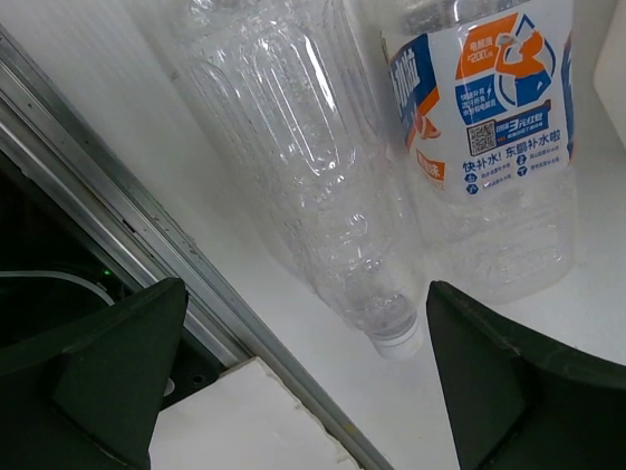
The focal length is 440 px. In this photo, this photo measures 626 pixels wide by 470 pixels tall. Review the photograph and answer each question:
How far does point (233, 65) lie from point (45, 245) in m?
0.14

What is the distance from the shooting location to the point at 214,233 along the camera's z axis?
0.796 ft

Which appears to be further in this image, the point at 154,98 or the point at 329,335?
the point at 329,335

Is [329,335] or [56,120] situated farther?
[329,335]

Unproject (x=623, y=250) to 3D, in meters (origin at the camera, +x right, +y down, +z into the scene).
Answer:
(0.216, 0.011, 0.298)

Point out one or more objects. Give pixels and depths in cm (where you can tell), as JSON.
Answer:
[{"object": "blue-white-labelled bottle", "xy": [496, 113], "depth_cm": 16.3}, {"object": "clear unlabelled bottle", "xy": [295, 135]}]

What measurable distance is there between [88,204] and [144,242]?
0.03 m

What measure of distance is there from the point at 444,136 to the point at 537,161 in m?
0.04

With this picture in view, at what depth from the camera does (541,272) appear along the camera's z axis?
20.8 centimetres

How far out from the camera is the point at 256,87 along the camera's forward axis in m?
0.16

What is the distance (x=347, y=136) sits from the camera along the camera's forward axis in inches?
6.98

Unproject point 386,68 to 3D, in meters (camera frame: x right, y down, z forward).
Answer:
(0.036, -0.080, 0.211)

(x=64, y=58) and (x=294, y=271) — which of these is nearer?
(x=64, y=58)

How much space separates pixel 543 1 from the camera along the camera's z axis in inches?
5.75

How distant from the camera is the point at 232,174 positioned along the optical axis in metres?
0.23

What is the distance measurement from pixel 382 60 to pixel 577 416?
0.604ft

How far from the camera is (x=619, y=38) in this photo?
210mm

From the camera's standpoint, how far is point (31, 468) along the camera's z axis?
74 mm
